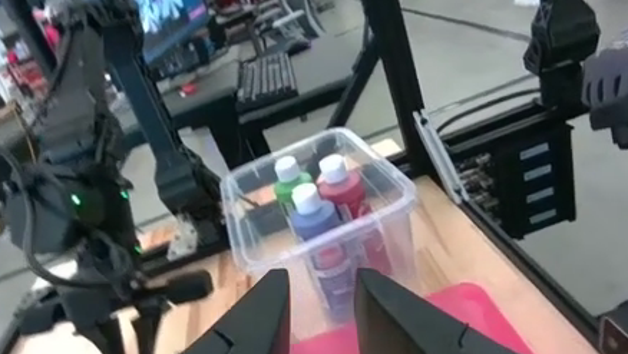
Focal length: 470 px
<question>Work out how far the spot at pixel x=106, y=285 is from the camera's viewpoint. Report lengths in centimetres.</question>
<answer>Its depth is about 38.8cm.</answer>
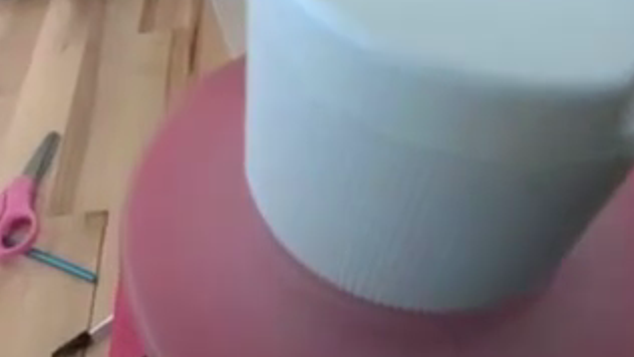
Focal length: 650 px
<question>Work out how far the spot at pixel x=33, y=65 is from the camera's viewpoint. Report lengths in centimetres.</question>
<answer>Its depth is about 52.4cm.</answer>
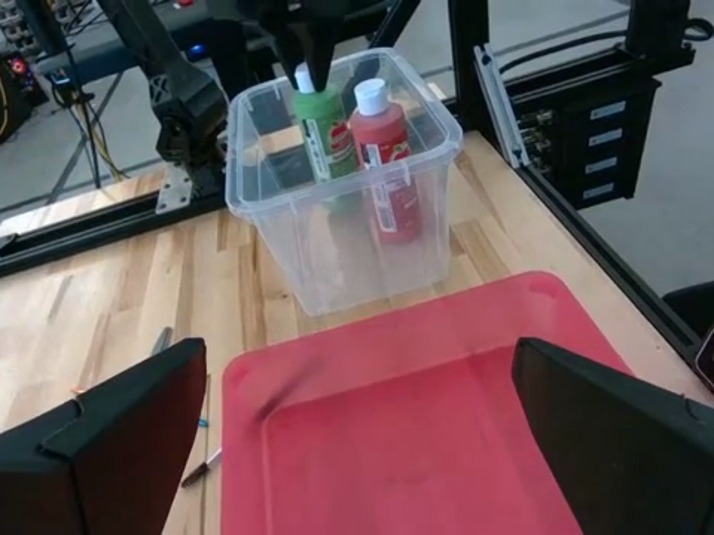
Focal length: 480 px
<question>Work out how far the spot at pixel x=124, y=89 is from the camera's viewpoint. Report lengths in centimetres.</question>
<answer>Its depth is about 384.5cm.</answer>
